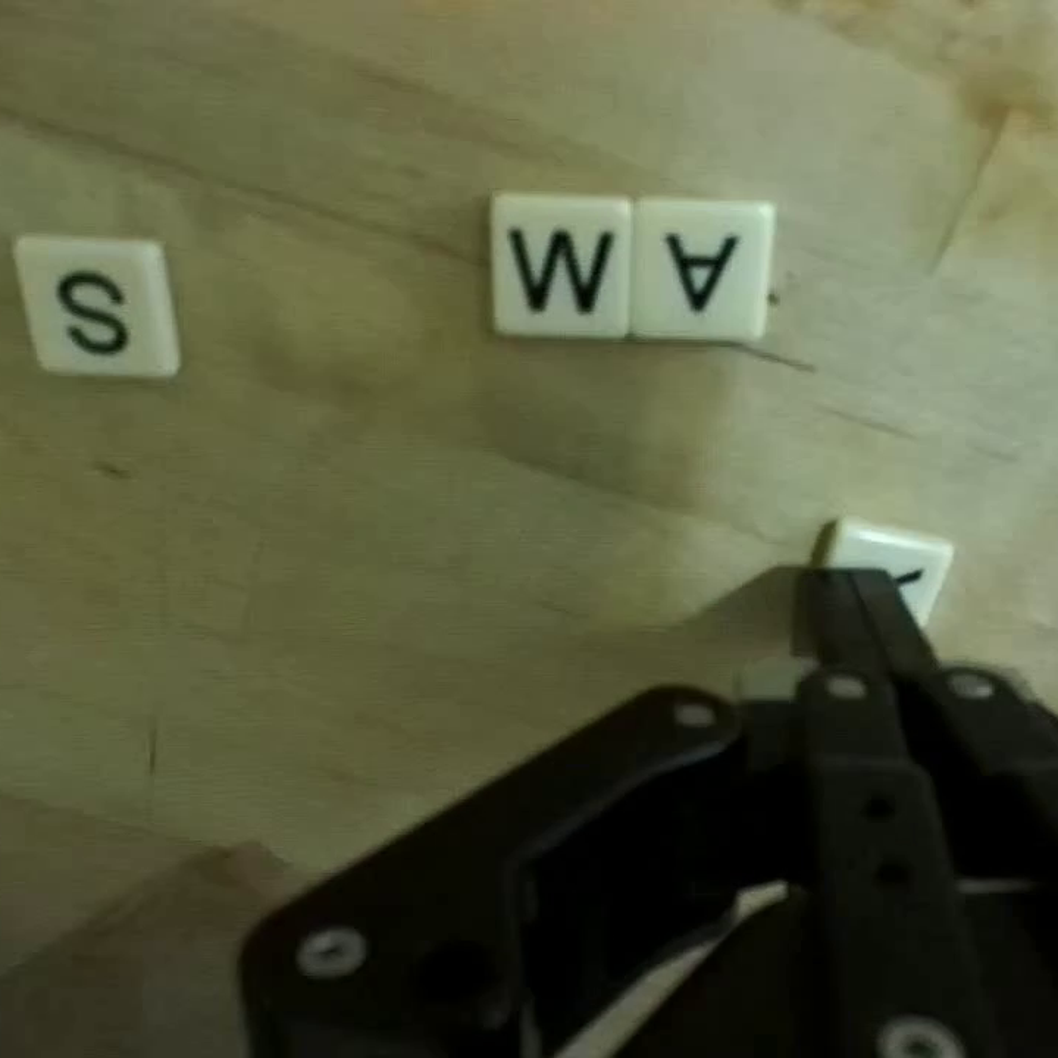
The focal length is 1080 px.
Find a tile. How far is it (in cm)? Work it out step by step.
Pixel: (97, 291)
Edge pixels: (26, 304), (174, 310)
Size in pixels = sqrt((174 - 26)^2 + (310 - 304)^2) = 148 px
Real size ≈ 2.0 cm
Depth = focal length * real size / size in pixels = 1080 * 2.0 / 148 = 14.6 cm
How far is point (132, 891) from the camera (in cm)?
20.8
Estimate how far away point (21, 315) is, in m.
0.153
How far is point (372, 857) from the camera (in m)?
0.097
